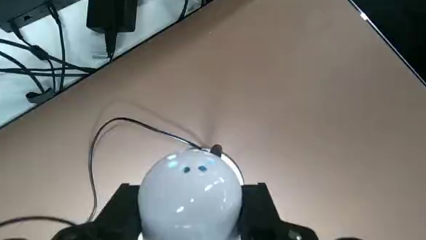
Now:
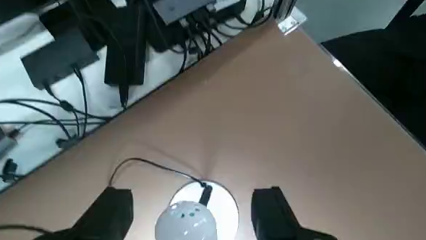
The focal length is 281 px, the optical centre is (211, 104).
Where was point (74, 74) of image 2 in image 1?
[49, 14]
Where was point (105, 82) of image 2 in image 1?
[88, 26]
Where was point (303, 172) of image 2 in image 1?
[319, 143]
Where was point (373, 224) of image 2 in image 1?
[394, 204]
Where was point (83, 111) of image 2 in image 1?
[60, 60]
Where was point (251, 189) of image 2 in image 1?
[258, 160]
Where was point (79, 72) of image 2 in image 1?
[55, 13]
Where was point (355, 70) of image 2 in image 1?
hidden
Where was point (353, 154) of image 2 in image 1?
[377, 125]
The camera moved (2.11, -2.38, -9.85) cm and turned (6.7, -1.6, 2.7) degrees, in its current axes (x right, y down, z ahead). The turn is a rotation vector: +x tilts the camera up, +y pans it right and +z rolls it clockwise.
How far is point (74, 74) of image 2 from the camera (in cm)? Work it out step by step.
Same point in image 1: (49, 14)
Lens distortion: small
Corrected for the turn = (49, 14) rotated by (-6.7, 1.6, -2.7) degrees = (61, 57)
Shift in y = 57 - 74 = -17 px
Pixels from centre = 57 - 104 = -47 px
Depth = (focal length * move down - pixels from centre * move ahead) / shift = (281 * (-2.38) - (-47) * (-9.85)) / (-17) = (-668.78 - 462.95) / (-17) = -1131.73 / (-17) = 66.6 cm
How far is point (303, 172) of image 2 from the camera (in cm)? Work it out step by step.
Same point in image 1: (319, 143)
Lens distortion: small
Corrected for the turn = (319, 143) rotated by (-6.7, 1.6, -2.7) degrees = (333, 172)
Shift in x = 333 - 303 = 30 px
Pixels from centre = 333 - 211 = 122 px
Depth = (focal length * move right - pixels from centre * move ahead) / shift = (281 * 2.11 - 122 * (-9.85)) / 30 = (592.91 - (-1201.7)) / 30 = 1794.61 / 30 = 59.8 cm
